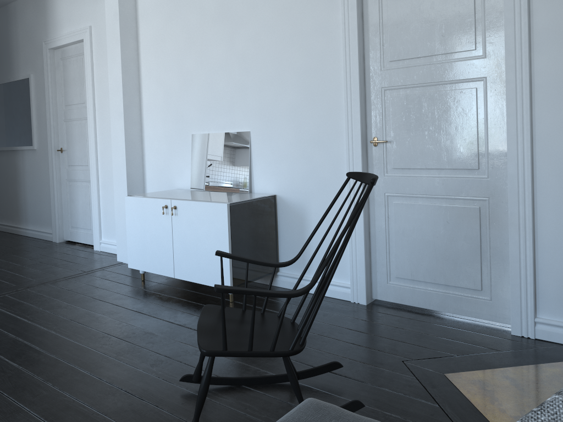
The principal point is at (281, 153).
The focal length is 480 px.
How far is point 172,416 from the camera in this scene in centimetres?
207

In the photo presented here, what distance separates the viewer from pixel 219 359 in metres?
2.60

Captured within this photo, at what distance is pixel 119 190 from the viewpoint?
4.77m

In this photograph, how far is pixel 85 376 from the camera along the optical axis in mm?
2459

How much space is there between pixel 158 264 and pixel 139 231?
334 mm

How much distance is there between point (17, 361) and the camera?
266 cm

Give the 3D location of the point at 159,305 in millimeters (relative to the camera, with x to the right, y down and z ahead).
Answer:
(-876, 1098, 3484)

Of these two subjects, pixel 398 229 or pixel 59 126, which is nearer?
pixel 398 229

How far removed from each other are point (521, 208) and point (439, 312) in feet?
2.98

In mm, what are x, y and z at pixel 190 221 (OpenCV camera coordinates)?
(-678, 506, 3609)

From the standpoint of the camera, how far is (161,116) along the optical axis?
463 cm

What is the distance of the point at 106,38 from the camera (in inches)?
188

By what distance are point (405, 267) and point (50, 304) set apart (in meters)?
2.60

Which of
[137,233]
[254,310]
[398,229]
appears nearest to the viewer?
[254,310]

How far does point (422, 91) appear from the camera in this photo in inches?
123

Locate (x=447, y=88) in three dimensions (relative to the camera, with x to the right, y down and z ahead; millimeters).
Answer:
(1034, -406, 3019)

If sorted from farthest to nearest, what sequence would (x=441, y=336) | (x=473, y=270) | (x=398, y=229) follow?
(x=398, y=229) → (x=473, y=270) → (x=441, y=336)

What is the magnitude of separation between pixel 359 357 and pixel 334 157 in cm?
139

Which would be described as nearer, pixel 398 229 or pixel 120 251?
pixel 398 229

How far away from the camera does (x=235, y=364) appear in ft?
8.30

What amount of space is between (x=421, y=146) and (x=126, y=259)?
3111 millimetres

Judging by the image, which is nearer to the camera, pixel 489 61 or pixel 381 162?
pixel 489 61

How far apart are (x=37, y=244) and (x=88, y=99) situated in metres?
1.94
